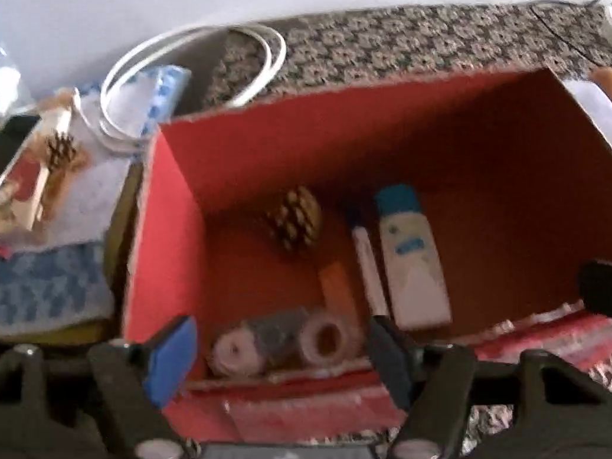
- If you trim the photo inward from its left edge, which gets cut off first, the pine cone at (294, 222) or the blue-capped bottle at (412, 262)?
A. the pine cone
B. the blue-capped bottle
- A
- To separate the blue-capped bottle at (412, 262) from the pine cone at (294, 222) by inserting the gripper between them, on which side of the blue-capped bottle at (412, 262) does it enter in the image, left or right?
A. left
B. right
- A
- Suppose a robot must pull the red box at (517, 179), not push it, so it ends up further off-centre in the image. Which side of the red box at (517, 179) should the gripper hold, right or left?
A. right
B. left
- A
